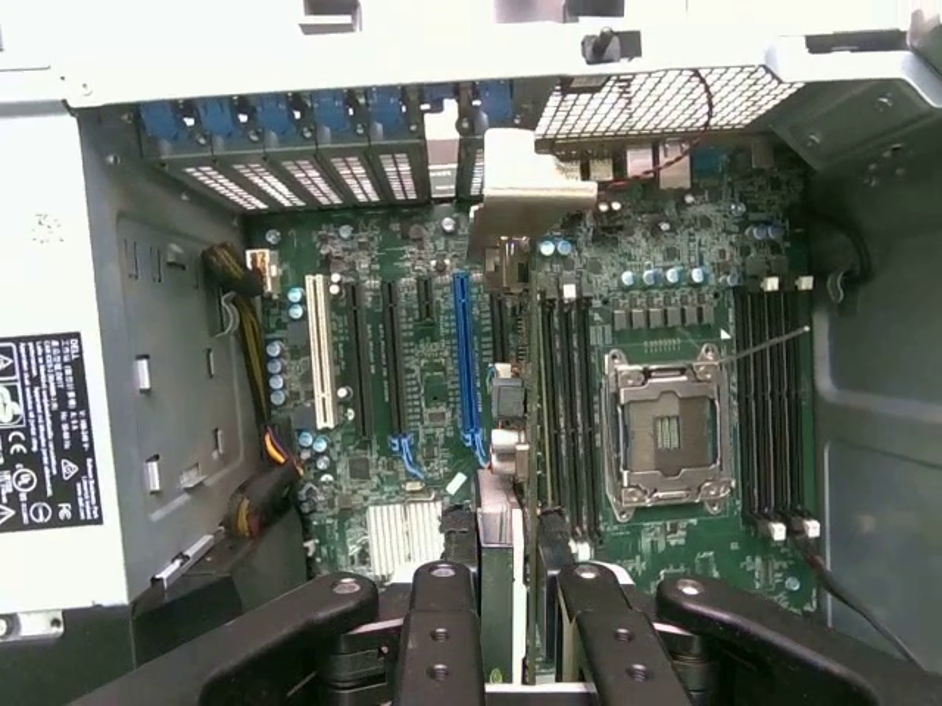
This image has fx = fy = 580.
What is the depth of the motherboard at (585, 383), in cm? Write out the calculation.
Real size ≈ 31.8 cm
Endpoints: (269, 392), (810, 377)
Size in pixels = √((810 − 269)² + (392 − 377)²) = 541 px
Depth = focal length × real size / size in pixels = 580 × 31.8 / 541 = 34.1 cm
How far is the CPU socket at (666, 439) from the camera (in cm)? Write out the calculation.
Real size ≈ 8.2 cm
Endpoints: (662, 364), (670, 503)
Size in pixels = √((670 − 662)² + (503 − 364)²) = 139 px
Depth = focal length × real size / size in pixels = 580 × 8.2 / 139 = 34.2 cm
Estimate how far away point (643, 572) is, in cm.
34.6
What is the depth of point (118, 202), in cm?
20.5
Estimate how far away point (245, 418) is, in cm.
31.6
